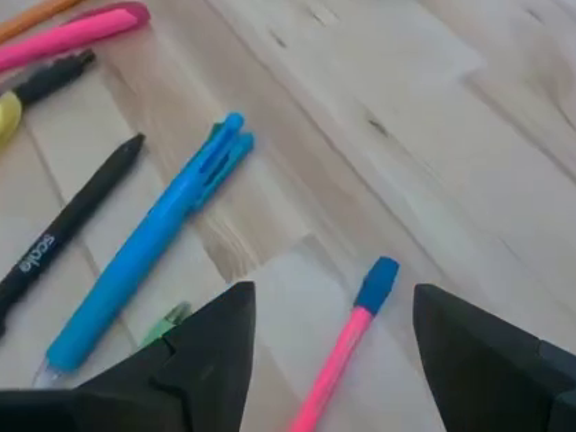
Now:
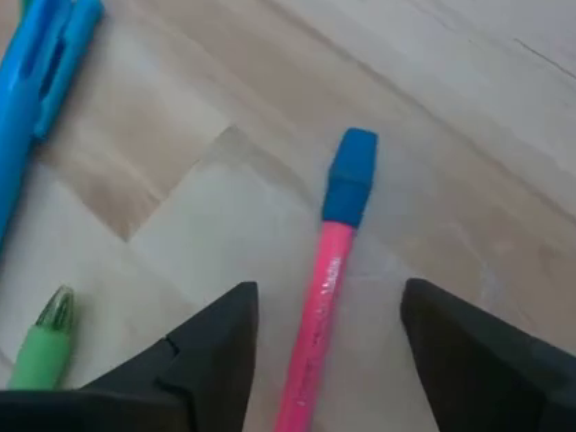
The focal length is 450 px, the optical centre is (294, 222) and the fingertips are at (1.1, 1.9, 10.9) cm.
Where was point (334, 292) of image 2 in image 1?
[351, 352]
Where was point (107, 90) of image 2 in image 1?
[241, 190]
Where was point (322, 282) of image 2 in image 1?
[344, 344]
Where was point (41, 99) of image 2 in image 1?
[204, 187]
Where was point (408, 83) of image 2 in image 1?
[423, 240]
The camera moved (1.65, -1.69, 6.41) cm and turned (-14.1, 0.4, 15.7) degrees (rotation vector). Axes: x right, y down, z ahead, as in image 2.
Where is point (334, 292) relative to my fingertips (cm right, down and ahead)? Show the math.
In image 1: (351, 352)
Lens distortion: small
Corrected for the turn = (351, 352) rotated by (14.1, -0.4, -15.7) degrees = (363, 220)
Disparity in y = 220 - 292 = -72 px
Pixels from centre = 220 - 222 = -2 px
Depth = (focal length * move down - pixels from centre * move ahead) / disparity = (450 * (-1.69) - (-2) * 6.41) / (-72) = (-760.5 - (-12.82)) / (-72) = -747.68 / (-72) = 10.4 cm
Right of the camera = (x - centre x) * depth / focal length = (334 - 294) * 10.4 / 450 = 0.9 cm
Down from the camera = (y - centre y) * depth / focal length = (292 - 222) * 10.4 / 450 = 1.6 cm
From the fingertips = (right, down, depth) - fingertips = (0.9, 1.6, 10.4) - (1.1, 1.9, 10.9) = (-0.2, -0.3, -0.5) cm
Between the fingers? yes
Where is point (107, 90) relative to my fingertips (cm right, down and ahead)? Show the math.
In image 1: (241, 190)
Lens distortion: small
Corrected for the turn = (241, 190) rotated by (14.1, -0.4, -15.7) degrees = (213, 93)
Disparity in x = 213 - 107 = 106 px
Pixels from centre = 213 - 294 = -81 px
Depth = (focal length * move right - pixels from centre * move ahead) / disparity = (450 * 1.65 - (-81) * 6.41) / 106 = (742.5 - (-519.21)) / 106 = 1261.71 / 106 = 11.9 cm
Right of the camera = (x - centre x) * depth / focal length = (107 - 294) * 11.9 / 450 = -4.9 cm
Down from the camera = (y - centre y) * depth / focal length = (90 - 222) * 11.9 / 450 = -3.5 cm
From the fingertips = (right, down, depth) - fingertips = (-4.9, -3.5, 11.9) - (1.1, 1.9, 10.9) = (-6.0, -5.4, 1.0) cm
Between the fingers? no
